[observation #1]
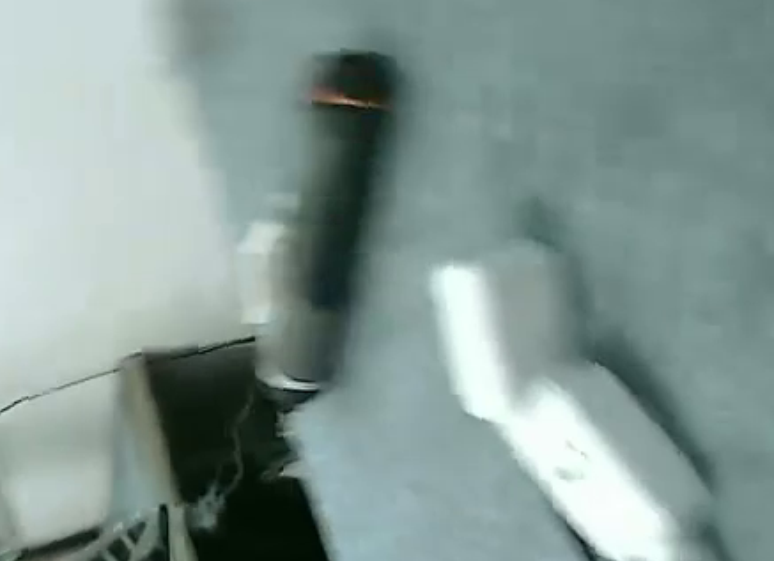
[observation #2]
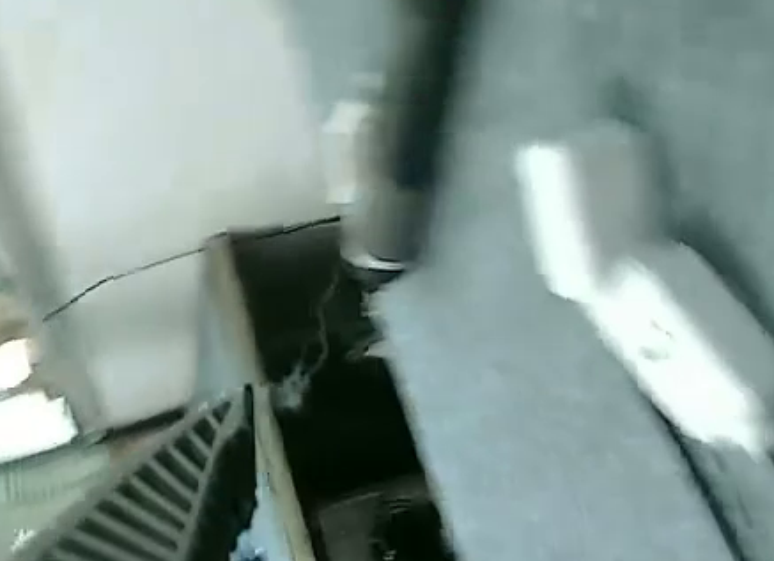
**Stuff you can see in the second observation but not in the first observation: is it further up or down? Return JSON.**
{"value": "down"}

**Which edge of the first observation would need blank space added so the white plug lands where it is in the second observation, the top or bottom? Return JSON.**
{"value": "bottom"}

